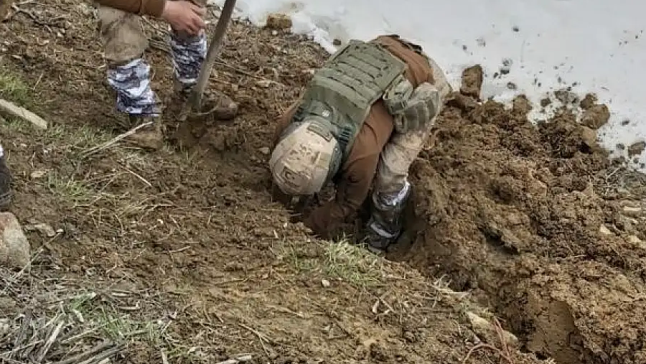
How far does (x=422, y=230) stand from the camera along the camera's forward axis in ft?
14.2

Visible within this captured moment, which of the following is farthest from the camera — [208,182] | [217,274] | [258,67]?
[258,67]

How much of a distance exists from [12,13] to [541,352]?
3.30 metres

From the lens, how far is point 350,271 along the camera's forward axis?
3421 millimetres

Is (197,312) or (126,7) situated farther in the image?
(126,7)

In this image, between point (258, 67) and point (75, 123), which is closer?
point (75, 123)

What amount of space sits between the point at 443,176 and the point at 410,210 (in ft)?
0.91

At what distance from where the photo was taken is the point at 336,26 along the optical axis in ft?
18.5

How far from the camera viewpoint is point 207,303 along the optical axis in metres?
3.01

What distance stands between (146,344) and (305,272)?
2.80 feet

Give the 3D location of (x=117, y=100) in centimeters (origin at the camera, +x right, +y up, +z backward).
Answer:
(-100, 40, -405)

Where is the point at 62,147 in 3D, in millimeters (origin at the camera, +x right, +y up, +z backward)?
(-1146, 151, -3671)

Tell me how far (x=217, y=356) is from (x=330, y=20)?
3370mm

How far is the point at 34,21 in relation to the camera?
183 inches

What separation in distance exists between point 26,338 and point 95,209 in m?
0.84

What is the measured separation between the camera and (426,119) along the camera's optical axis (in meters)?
3.98

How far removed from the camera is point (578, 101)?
5.12 meters

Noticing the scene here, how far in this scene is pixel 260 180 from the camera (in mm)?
4283

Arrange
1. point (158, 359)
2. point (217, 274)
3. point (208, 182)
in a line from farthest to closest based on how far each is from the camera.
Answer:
point (208, 182) → point (217, 274) → point (158, 359)

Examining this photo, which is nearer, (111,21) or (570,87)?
(111,21)

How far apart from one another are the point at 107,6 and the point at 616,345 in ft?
8.66

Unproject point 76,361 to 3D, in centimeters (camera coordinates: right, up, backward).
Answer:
(-76, -55, -256)

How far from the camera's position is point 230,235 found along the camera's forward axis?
3507 mm
